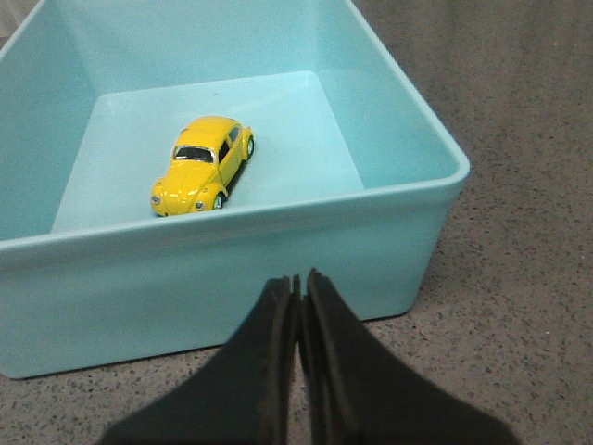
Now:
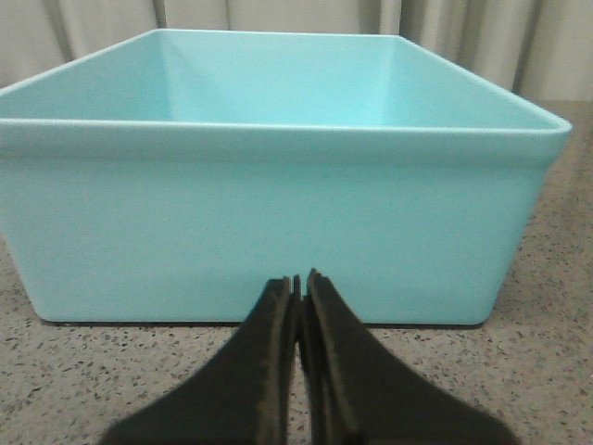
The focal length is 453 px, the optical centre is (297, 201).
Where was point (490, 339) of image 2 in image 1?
[414, 325]
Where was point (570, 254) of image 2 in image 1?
[491, 210]
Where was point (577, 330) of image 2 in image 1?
[490, 302]
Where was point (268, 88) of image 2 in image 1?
[189, 37]
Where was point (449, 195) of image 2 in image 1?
[361, 238]
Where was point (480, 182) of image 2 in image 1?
[387, 225]
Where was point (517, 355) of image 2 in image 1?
[436, 339]
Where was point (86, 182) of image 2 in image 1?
[8, 288]
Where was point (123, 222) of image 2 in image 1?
[57, 308]
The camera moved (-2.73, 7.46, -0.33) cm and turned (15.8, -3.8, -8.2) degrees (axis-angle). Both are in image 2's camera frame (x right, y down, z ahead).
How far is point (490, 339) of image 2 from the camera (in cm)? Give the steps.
In image 1: (414, 325)
Lens distortion: small
With the camera's turn undone = (414, 325) rotated by (-15.8, 3.8, 8.2) degrees = (433, 500)
Disparity in y = 500 - 339 = 161 px
Pixels from centre = 500 - 201 = 299 px
Depth = (focal length × move down - pixels from centre × move ahead) / disparity = (453 × 7.46 - 299 × (-0.33)) / 161 = (3379.38 - (-98.67)) / 161 = 3478.05 / 161 = 21.6 cm
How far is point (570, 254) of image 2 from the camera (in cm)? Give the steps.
In image 1: (491, 210)
Lens distortion: small
With the camera's turn undone = (491, 210) rotated by (-15.8, 3.8, 8.2) degrees = (527, 374)
Disparity in y = 374 - 254 = 120 px
Pixels from centre = 374 - 201 = 173 px
Depth = (focal length × move down - pixels from centre × move ahead) / disparity = (453 × 7.46 - 173 × (-0.33)) / 120 = (3379.38 - (-57.09)) / 120 = 3436.47 / 120 = 28.6 cm
